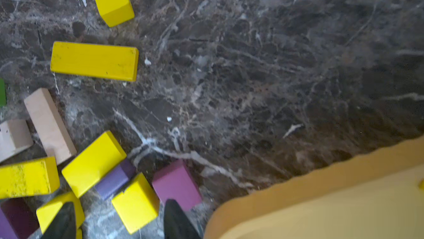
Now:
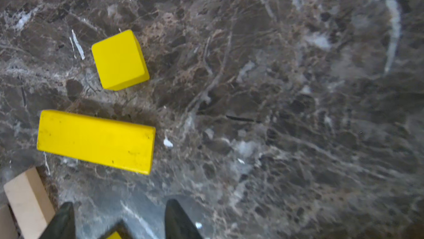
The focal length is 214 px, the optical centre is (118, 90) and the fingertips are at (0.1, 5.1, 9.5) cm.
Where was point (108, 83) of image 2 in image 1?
[104, 10]
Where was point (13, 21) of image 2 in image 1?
out of view
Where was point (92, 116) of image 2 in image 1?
[92, 43]
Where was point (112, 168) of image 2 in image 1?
[106, 83]
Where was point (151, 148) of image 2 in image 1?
[134, 60]
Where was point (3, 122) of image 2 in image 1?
[23, 58]
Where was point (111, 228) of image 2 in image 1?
[105, 128]
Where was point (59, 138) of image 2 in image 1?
[67, 60]
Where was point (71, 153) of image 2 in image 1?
[76, 71]
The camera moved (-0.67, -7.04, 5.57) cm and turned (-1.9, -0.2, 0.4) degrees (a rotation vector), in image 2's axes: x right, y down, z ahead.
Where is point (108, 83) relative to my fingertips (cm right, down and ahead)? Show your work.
In image 1: (104, 10)
Lens distortion: small, but non-square pixels can throw off triangulation
Depth ≈ 14.1 cm
Right of the camera = (x - centre x) × depth / focal length = (108 - 118) × 14.1 / 214 = -0.7 cm
Down from the camera = (y - centre y) × depth / focal length = (83 - 90) × 14.1 / 214 = -0.5 cm
From the fingertips = (right, down, depth) - fingertips = (-0.7, -0.5, 14.1) - (0.1, 5.1, 9.5) = (-0.8, -5.6, 4.6) cm
Would the fingertips close on that exact spot? no
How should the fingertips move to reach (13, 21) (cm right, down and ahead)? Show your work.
In image 1: out of view, so can't triangulate
Depth ≈ 19.8 cm
Right of the camera ≈ -9.8 cm
Down from the camera ≈ -5.9 cm
From the fingertips = (right, down, depth) - fingertips = (-9.8, -5.9, 19.8) - (0.1, 5.1, 9.5) = (-9.9, -11.0, 10.3) cm
Would the fingertips close on that exact spot? no
